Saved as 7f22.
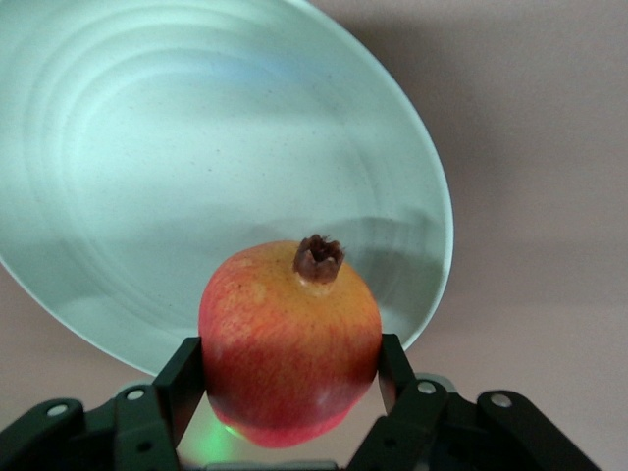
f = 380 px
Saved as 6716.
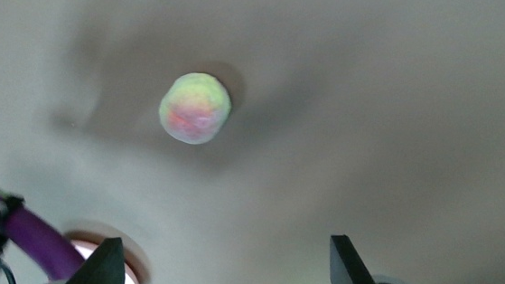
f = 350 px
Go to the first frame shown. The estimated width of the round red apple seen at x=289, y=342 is 64 mm.
